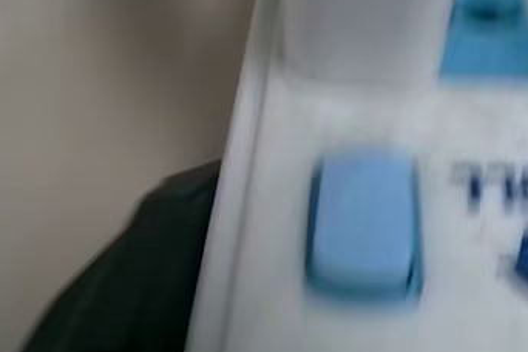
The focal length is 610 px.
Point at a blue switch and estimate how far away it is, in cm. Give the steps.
Pixel: (360, 223)
Endpoints: (309, 223), (417, 223)
Apparent size = 417 - 309 = 108 px
Real size: about 1.2 cm
Distance = focal length * real size / apparent size = 610 * 1.2 / 108 = 6.8 cm
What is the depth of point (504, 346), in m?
0.063
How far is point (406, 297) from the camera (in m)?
0.066
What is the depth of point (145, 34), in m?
0.146
